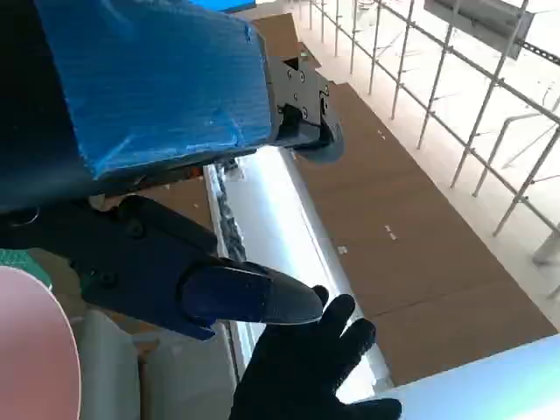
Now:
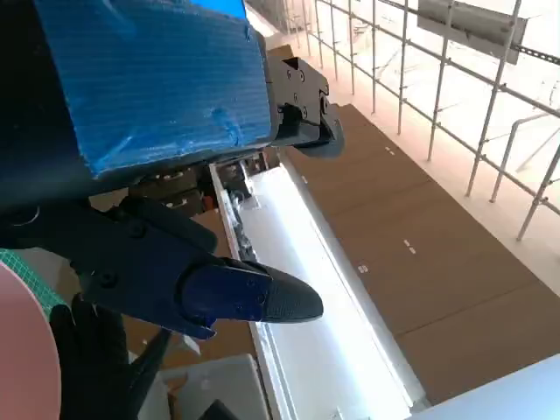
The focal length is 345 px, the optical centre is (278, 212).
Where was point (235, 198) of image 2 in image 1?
[221, 168]
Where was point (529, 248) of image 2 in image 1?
[503, 244]
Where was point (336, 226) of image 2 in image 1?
[320, 205]
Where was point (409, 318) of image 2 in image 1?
[382, 302]
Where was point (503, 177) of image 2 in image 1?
[488, 172]
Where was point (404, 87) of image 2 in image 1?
[403, 71]
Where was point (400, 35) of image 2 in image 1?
[405, 16]
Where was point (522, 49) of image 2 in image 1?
[525, 44]
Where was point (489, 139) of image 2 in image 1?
[480, 133]
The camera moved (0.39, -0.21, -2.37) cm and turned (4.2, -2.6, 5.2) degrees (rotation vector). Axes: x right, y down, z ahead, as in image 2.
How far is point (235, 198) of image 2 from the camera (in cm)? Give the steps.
In image 1: (221, 168)
Lens distortion: small
Without the rotation = (221, 168) rotated by (-4.2, 2.6, -5.2) degrees = (235, 198)
Disparity in x = 235 − 235 = 0 px, too small to triangulate
Depth by eye ≈ 347.6 cm
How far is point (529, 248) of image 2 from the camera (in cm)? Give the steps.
In image 1: (503, 244)
Lens distortion: small
Without the rotation = (503, 244) rotated by (-4.2, 2.6, -5.2) degrees = (531, 249)
Disparity in x = 531 − 529 = 2 px, too small to triangulate
Depth by eye ≈ 256.0 cm
